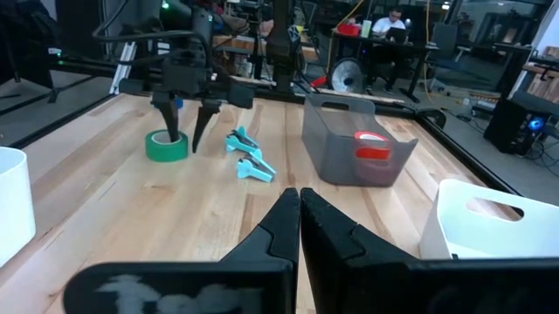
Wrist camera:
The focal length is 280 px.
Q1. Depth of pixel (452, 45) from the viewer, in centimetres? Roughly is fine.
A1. around 345 centimetres

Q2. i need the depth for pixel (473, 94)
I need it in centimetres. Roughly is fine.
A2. around 355 centimetres

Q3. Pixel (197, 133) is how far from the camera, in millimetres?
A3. around 425 millimetres

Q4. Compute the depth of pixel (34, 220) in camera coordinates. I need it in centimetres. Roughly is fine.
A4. around 27 centimetres

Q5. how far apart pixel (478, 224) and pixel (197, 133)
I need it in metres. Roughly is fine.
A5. around 0.38 metres

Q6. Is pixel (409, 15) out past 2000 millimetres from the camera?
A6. yep

